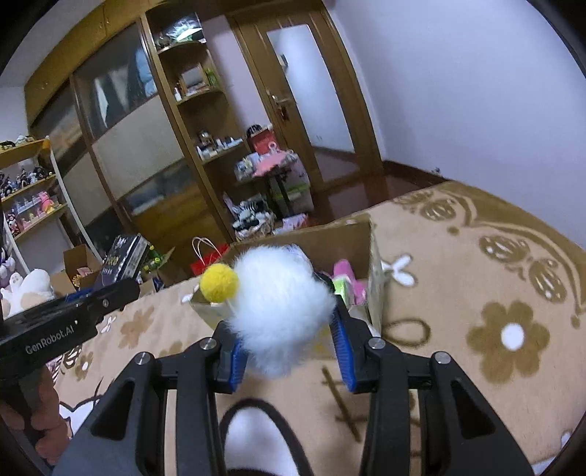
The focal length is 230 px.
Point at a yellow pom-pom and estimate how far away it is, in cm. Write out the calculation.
Pixel: (218, 283)
Edge pixels: (219, 263), (219, 302)
Apparent size = 302 − 263 = 39 px
Physical size ≈ 1.6 cm
Distance from the camera = focal length × physical size / apparent size = 230 × 1.6 / 39 = 9.4 cm
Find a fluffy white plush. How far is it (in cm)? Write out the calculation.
Pixel: (281, 306)
Edge pixels: (239, 286), (312, 338)
Apparent size = √((312 − 239)² + (338 − 286)²) = 90 px
Physical size ≈ 3.8 cm
Distance from the camera = focal length × physical size / apparent size = 230 × 3.8 / 90 = 9.7 cm
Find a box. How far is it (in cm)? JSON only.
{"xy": [348, 238], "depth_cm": 31.0}
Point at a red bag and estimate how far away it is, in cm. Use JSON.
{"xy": [202, 261], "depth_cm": 101.7}
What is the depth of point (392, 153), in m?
1.881
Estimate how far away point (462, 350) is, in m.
0.183
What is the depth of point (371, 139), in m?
1.935
